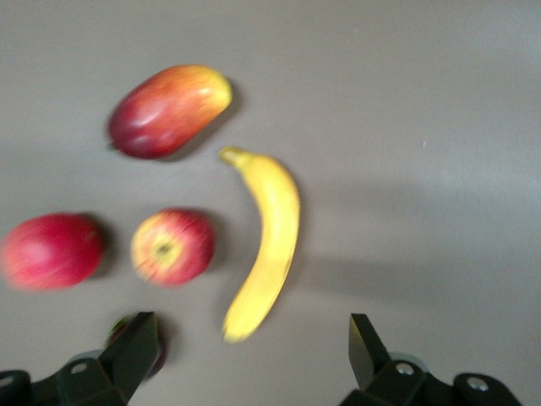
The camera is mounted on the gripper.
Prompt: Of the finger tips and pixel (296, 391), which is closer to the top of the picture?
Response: The finger tips.

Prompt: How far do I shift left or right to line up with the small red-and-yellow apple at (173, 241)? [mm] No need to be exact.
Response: Left 76 mm.

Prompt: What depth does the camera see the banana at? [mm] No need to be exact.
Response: 299 mm.

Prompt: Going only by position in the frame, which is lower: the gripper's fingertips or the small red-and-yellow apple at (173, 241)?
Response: The gripper's fingertips.

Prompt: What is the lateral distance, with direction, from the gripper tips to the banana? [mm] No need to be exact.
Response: Right 9 mm.

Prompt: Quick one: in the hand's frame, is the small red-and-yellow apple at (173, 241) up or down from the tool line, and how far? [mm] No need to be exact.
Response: Up 22 mm.

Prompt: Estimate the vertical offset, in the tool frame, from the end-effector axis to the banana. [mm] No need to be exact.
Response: Up 68 mm.

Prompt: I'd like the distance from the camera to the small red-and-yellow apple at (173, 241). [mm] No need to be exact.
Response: 282 mm.

